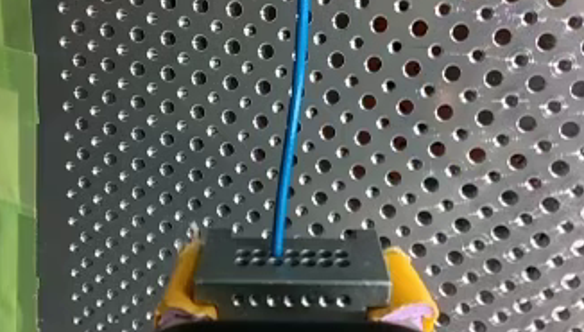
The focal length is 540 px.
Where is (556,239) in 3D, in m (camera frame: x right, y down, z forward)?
(0.140, 0.039, 0.287)

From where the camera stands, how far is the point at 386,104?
29.3cm

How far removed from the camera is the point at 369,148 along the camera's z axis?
0.301m

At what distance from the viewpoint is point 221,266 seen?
110 mm

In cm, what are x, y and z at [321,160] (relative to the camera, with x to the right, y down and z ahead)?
(1.7, -0.3, 31.2)

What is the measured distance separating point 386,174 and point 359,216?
30 mm

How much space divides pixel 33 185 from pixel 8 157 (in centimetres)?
2.6

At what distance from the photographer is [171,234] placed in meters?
0.353

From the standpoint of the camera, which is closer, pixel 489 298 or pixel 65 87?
pixel 489 298

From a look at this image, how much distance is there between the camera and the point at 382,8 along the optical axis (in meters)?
0.281

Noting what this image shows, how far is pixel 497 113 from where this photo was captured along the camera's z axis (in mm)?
279

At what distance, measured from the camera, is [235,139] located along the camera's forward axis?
323mm

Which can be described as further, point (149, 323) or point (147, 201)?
point (149, 323)

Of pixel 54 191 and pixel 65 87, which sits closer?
pixel 65 87

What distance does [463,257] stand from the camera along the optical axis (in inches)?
11.97

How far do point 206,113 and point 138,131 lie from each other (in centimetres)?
5.1

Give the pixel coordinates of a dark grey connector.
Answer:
(292, 270)

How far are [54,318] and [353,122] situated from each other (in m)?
0.275
